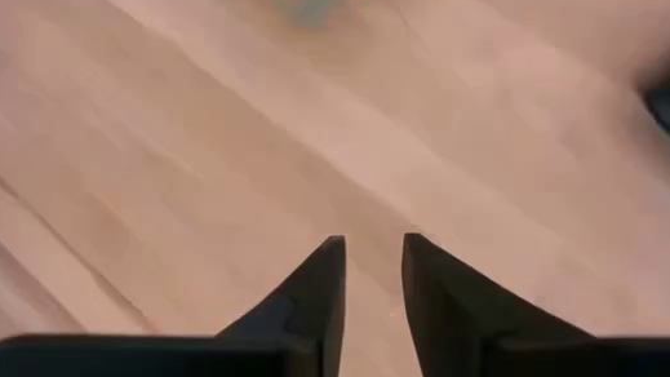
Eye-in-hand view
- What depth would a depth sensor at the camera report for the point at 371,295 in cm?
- 28 cm.
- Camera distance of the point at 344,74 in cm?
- 29 cm.
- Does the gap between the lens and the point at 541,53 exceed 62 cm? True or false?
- False.
